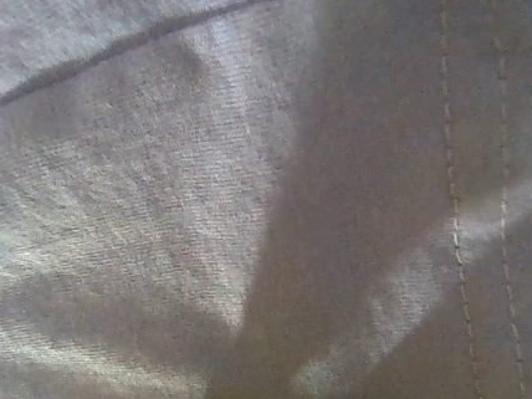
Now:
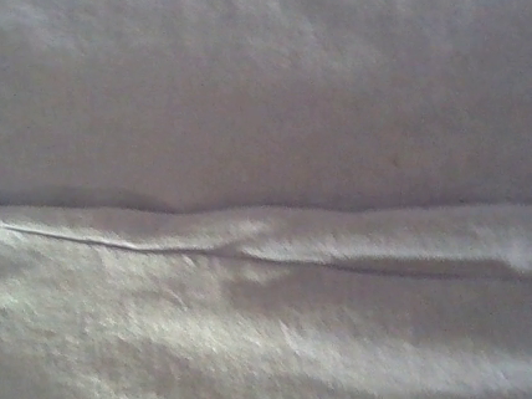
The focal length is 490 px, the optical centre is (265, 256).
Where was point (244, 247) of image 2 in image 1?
out of view
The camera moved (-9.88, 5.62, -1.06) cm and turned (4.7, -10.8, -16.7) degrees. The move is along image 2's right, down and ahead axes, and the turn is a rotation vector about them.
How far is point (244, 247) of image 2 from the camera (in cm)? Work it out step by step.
In image 1: out of view, so can't triangulate
Depth ≈ 14.7 cm
